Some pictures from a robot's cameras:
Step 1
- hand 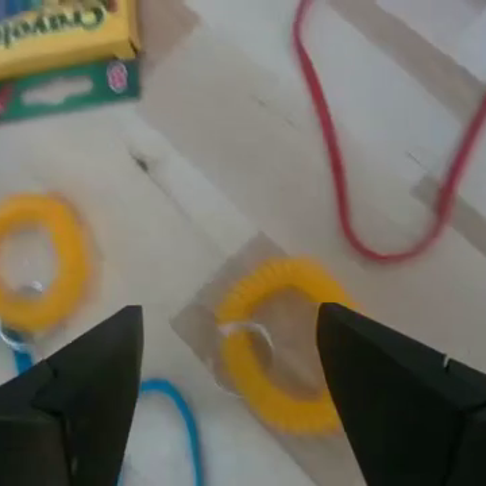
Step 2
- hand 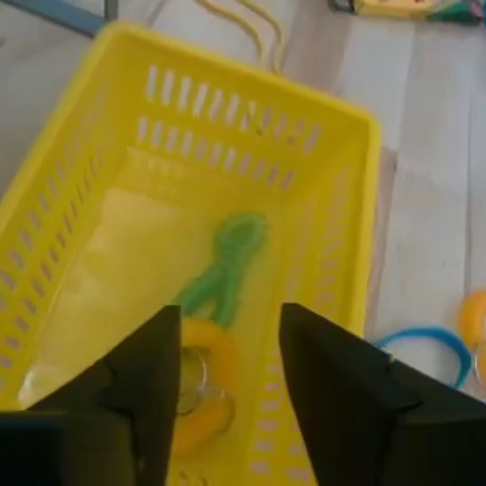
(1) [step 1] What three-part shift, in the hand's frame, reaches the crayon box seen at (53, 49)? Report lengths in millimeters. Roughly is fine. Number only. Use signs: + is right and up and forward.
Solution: -65, 70, 85
